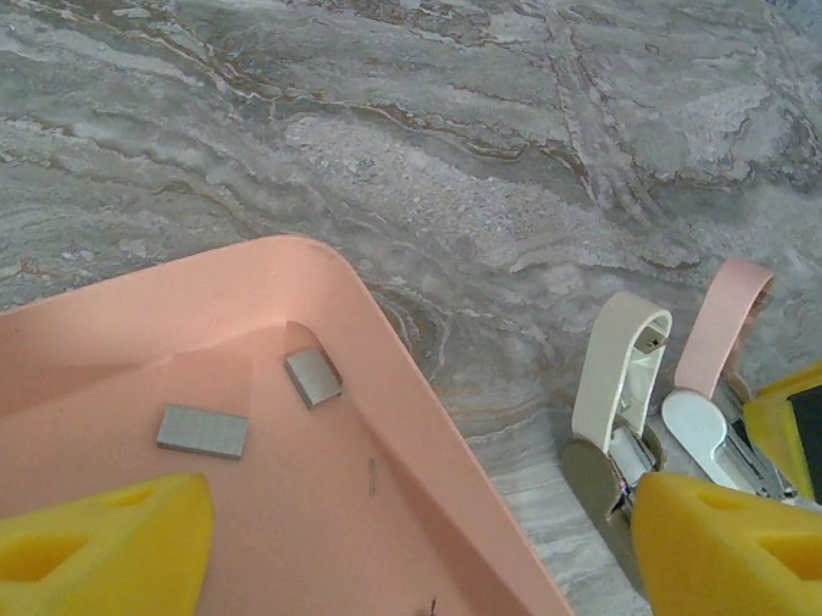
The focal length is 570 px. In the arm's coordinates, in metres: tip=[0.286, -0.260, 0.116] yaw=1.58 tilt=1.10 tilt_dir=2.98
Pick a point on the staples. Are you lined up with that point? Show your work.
Staples: at (203, 429)
Where the gripper would land, going straight down: (324, 590)
Gap right in the picture ~ -0.044 m
Gap up in the picture ~ 0.042 m
Picture right, in the arm's axes = (cos(yaw), sin(yaw)) = (cos(1.58), sin(1.58)) = (-0.009, 1.000)
Picture up, in the arm's axes = (-sin(yaw), cos(yaw)) = (-1.000, -0.009)
Move = gap right * picture right + gap up * picture up = -0.044 * (-0.009, 1.000) + 0.042 * (-1.000, -0.009) = (-0.042, -0.044) m
New position = tip + move = (0.286, -0.260) + (-0.042, -0.044) = (0.244, -0.304) m
Distance to move = sqrt((-0.042)**2 + (-0.044)**2) = 0.061 m
Lined up (within 0.02 m)? 0.061 >= 0.02, so no
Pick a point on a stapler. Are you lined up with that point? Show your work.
Stapler: at (619, 377)
Where the gripper would land, going straight down: (324, 590)
Gap right in the picture ~ 0.080 m
Gap up in the picture ~ 0.056 m
Picture right, in the arm's axes = (cos(yaw), sin(yaw)) = (cos(1.58), sin(1.58)) = (-0.009, 1.000)
Picture up, in the arm's axes = (-sin(yaw), cos(yaw)) = (-1.000, -0.009)
Move = gap right * picture right + gap up * picture up = 0.080 * (-0.009, 1.000) + 0.056 * (-1.000, -0.009) = (-0.057, 0.079) m
New position = tip + move = (0.286, -0.260) + (-0.057, 0.079) = (0.229, -0.181) m
Distance to move = sqrt((-0.057)**2 + 0.079**2) = 0.097 m
Lined up (within 0.02 m)? 0.097 >= 0.02, so no
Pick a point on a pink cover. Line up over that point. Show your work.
Pink cover: at (726, 323)
Where the gripper would land, going straight down: (324, 590)
Gap right in the picture ~ 0.131 m
Gap up in the picture ~ 0.086 m
Picture right, in the arm's axes = (cos(yaw), sin(yaw)) = (cos(1.58), sin(1.58)) = (-0.009, 1.000)
Picture up, in the arm's axes = (-sin(yaw), cos(yaw)) = (-1.000, -0.009)
Move = gap right * picture right + gap up * picture up = 0.131 * (-0.009, 1.000) + 0.086 * (-1.000, -0.009) = (-0.087, 0.130) m
New position = tip + move = (0.286, -0.260) + (-0.087, 0.130) = (0.199, -0.130) m
Distance to move = sqrt((-0.087)**2 + 0.130**2) = 0.156 m
Lined up to begin with (within 0.02 m)? 0.156 >= 0.02, so no
